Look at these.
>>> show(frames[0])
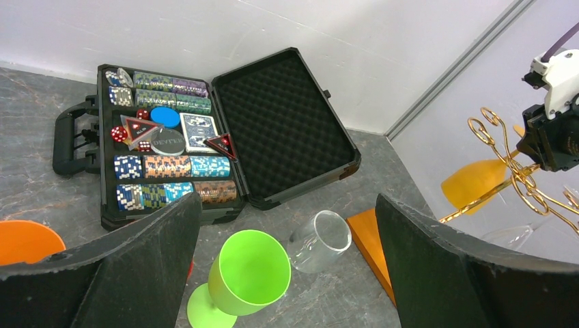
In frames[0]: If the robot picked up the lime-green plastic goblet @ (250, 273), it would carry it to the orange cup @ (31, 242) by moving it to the left in the frame.
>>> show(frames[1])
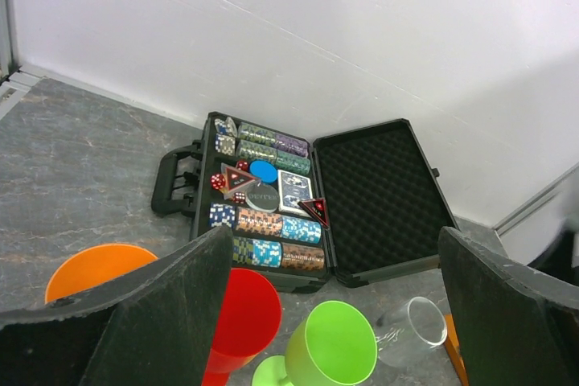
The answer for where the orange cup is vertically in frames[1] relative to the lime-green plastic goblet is up.
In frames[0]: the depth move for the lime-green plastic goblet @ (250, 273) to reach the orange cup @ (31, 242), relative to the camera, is closer
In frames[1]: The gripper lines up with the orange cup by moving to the left.
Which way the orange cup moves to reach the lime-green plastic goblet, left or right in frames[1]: right.
